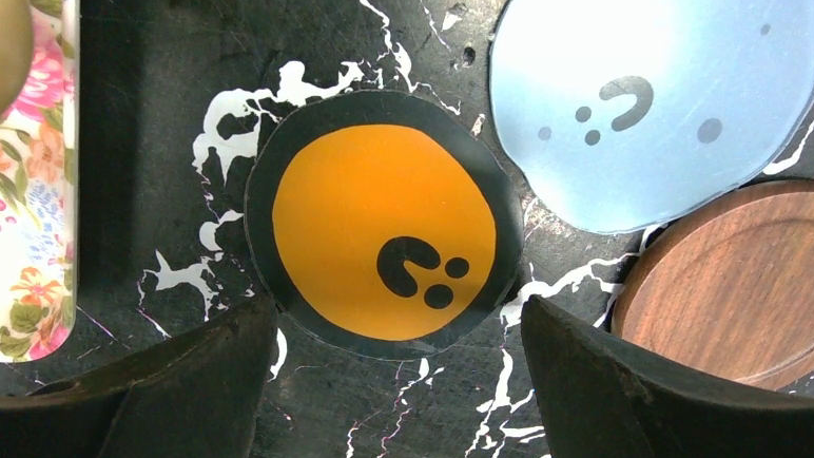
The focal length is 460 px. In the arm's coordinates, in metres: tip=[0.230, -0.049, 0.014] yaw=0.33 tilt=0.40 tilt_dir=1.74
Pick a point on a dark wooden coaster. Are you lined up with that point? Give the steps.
Dark wooden coaster: pixel (737, 301)
Where the gripper would land: (397, 298)
Gap right in the picture: about 0.113 m
Gap up in the picture: about -0.001 m
Picture right, in the arm's axes = (cos(yaw), sin(yaw)) = (cos(0.33), sin(0.33)) = (0.946, 0.324)
Picture up, in the arm's axes = (-sin(yaw), cos(yaw)) = (-0.324, 0.946)
Move = gap right * picture right + gap up * picture up = 0.113 * (0.946, 0.324) + (-0.001) * (-0.324, 0.946) = (0.107, 0.036) m
Goal = tip + move = (0.230, -0.049) + (0.107, 0.036) = (0.337, -0.013) m
Distance to move = sqrt(0.107^2 + 0.036^2) = 0.113 m
Lined up (within 0.02 m)? 0.113 >= 0.02, so no
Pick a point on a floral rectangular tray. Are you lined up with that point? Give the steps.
Floral rectangular tray: pixel (20, 150)
Where the gripper would land: (397, 298)
Gap right in the picture: about -0.101 m
Gap up in the picture: about 0.051 m
Picture right, in the arm's axes = (cos(yaw), sin(yaw)) = (cos(0.33), sin(0.33)) = (0.946, 0.324)
Picture up, in the arm's axes = (-sin(yaw), cos(yaw)) = (-0.324, 0.946)
Move = gap right * picture right + gap up * picture up = -0.101 * (0.946, 0.324) + 0.051 * (-0.324, 0.946) = (-0.112, 0.016) m
Goal = tip + move = (0.230, -0.049) + (-0.112, 0.016) = (0.118, -0.033) m
Distance to move = sqrt((-0.112)^2 + 0.016^2) = 0.113 m
Lined up (within 0.02 m)? 0.113 >= 0.02, so no
